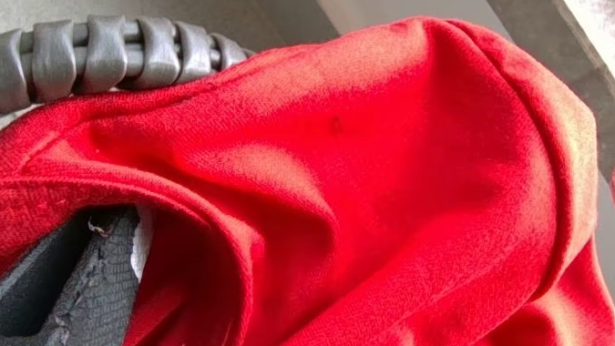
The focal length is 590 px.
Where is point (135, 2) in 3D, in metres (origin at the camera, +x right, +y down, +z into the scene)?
(-0.151, -0.150, 0.528)

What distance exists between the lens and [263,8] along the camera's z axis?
573 millimetres

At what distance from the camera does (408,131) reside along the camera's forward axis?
12.2 cm

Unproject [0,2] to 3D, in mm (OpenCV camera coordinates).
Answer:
(-245, -136, 484)

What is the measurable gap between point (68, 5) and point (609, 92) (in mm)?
423

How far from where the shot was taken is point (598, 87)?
0.334 metres

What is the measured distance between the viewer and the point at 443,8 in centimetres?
40.0

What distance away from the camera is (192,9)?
1.797 feet

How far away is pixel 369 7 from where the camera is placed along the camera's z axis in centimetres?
45.9

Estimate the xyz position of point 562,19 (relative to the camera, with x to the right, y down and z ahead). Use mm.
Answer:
(147, -88, 330)

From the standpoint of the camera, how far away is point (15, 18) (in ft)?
1.588

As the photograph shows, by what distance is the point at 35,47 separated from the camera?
0.305 ft

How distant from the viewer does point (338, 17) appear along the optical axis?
1.634ft
